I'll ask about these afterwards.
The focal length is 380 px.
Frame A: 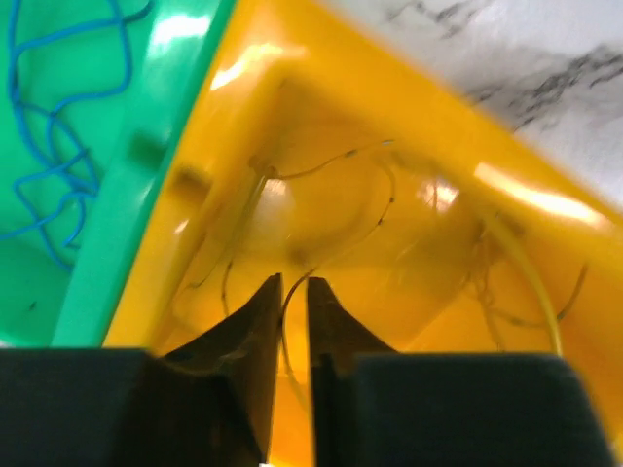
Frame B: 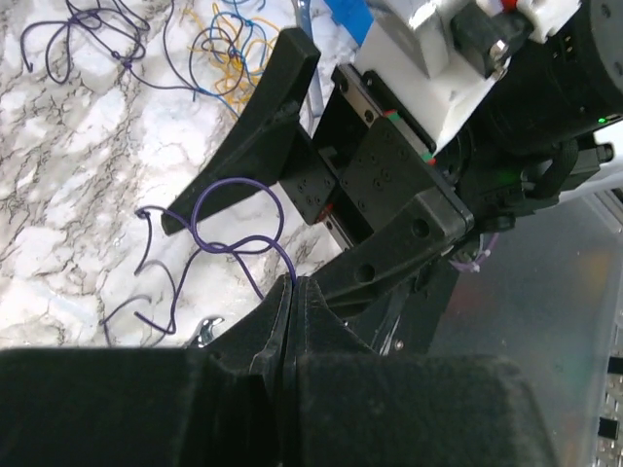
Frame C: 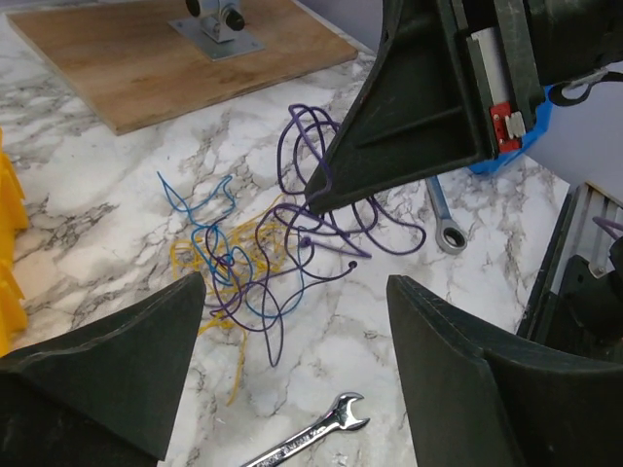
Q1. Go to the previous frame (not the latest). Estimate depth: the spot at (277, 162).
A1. 22.5 cm

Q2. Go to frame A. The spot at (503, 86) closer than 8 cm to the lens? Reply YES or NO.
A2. NO

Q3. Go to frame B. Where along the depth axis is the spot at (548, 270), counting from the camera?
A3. 61.9 cm

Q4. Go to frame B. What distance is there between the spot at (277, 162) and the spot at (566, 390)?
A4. 62.4 cm

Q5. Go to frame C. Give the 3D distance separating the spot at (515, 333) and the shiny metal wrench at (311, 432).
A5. 25.0 cm

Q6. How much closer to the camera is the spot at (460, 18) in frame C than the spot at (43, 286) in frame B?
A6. 14.7 cm

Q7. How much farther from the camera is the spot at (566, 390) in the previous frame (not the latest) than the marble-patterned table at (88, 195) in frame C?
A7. 24.3 cm

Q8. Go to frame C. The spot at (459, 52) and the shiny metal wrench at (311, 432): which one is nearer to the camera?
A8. The spot at (459, 52)

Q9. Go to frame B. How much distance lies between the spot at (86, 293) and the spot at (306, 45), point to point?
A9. 26.5 cm

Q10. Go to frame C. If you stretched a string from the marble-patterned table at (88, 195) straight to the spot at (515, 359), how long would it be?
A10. 37.4 cm

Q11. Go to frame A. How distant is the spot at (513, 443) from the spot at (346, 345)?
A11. 5.3 cm

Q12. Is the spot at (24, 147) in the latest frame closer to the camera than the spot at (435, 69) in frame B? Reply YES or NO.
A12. NO

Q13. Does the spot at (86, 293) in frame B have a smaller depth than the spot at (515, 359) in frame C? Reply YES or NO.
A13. NO

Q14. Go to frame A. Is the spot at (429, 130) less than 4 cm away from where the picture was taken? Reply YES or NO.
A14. NO

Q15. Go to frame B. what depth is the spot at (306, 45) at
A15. 16.9 cm

